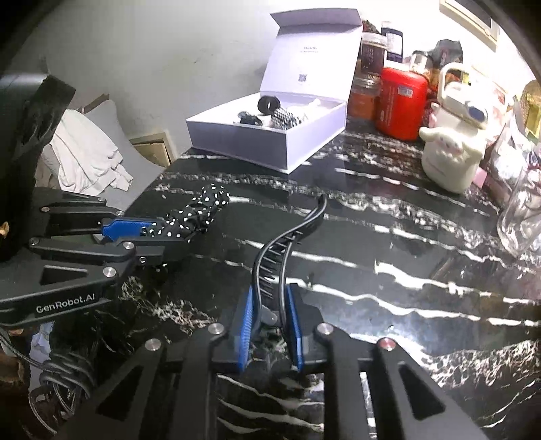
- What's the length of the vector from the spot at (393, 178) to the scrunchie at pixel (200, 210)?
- Around 10.0 in
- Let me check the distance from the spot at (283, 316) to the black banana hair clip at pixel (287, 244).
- Around 1.8 in
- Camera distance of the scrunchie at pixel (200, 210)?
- Around 5.8 in
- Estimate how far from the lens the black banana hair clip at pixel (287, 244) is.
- Around 5.0 in
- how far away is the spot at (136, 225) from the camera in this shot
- Around 5.1 in
